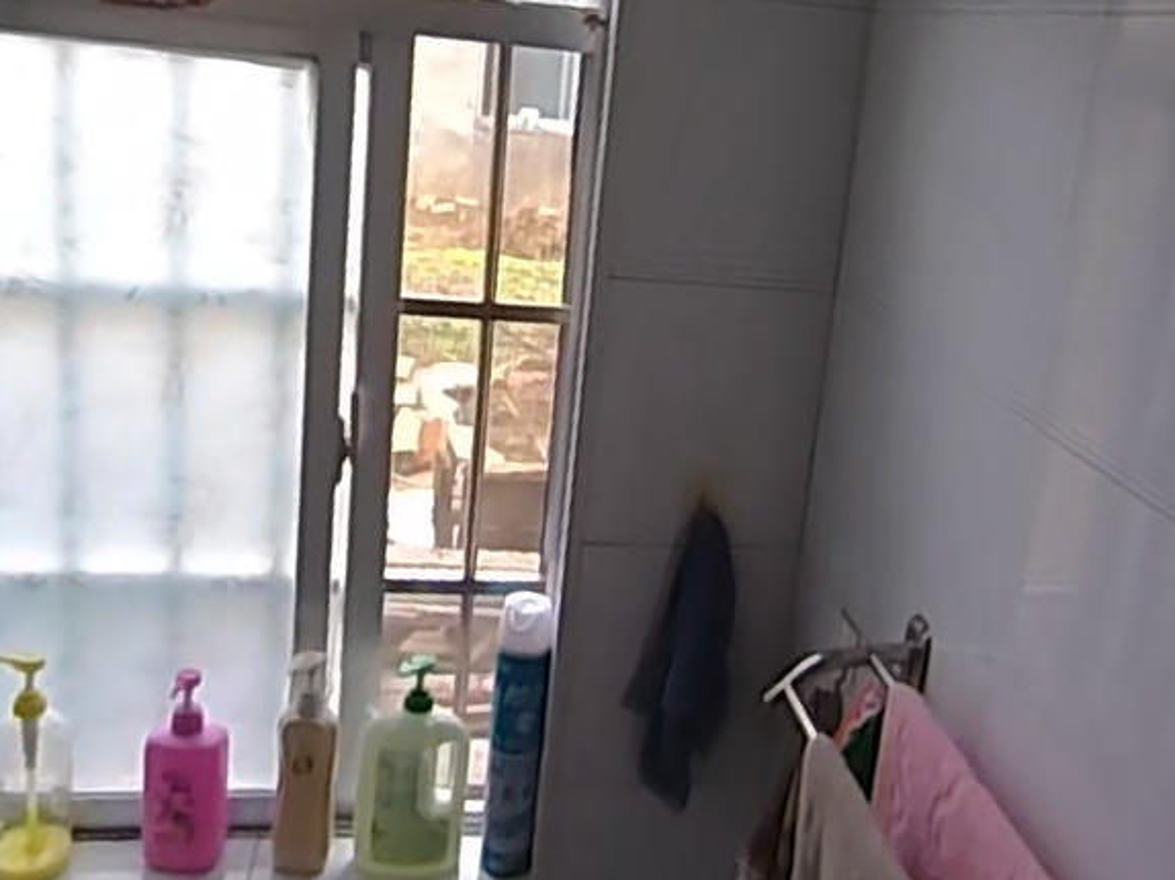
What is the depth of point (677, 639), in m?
1.375
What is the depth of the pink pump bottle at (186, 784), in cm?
147.4
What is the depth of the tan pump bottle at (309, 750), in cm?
149.4
